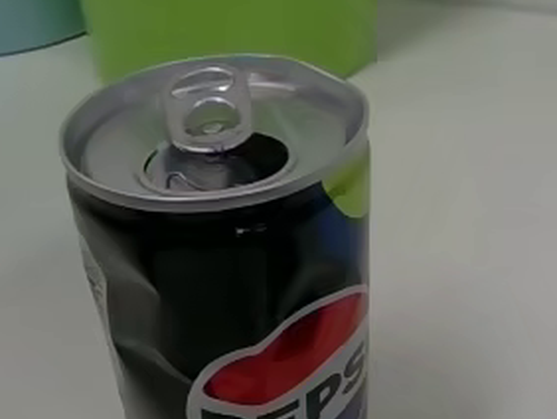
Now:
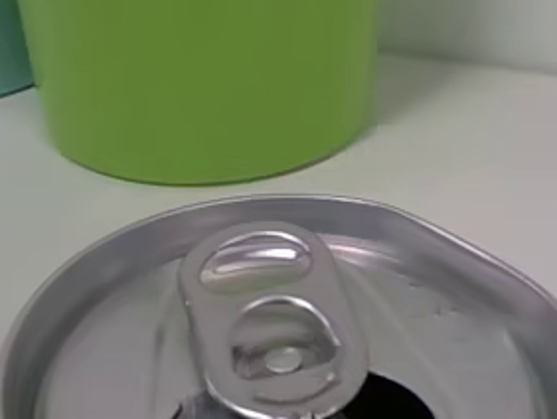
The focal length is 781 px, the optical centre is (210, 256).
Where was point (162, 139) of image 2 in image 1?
hidden
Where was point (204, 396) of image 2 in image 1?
[171, 147]
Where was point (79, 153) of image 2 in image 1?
hidden
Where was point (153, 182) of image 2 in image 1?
hidden
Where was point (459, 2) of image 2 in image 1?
out of view
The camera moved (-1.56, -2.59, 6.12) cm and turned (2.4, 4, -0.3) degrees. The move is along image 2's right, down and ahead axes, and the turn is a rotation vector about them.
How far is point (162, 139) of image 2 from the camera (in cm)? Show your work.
Match in image 1: hidden, so can't triangulate
Depth by eye ≈ 29.2 cm
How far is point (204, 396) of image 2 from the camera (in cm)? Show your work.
Match in image 1: (171, 147)
Lens distortion: small
With the camera's turn undone = (171, 147) rotated by (-2.4, -4, 0.3) degrees = (117, 179)
Disparity in y = 179 - 396 = -217 px
Pixels from centre = 179 - 256 = -77 px
Depth = (focal length · move down - pixels from centre · move ahead) / disparity = (781 · (-2.59) - (-77) · 6.12) / (-217) = (-2022.79 - (-471.24)) / (-217) = -1551.55 / (-217) = 7.1 cm
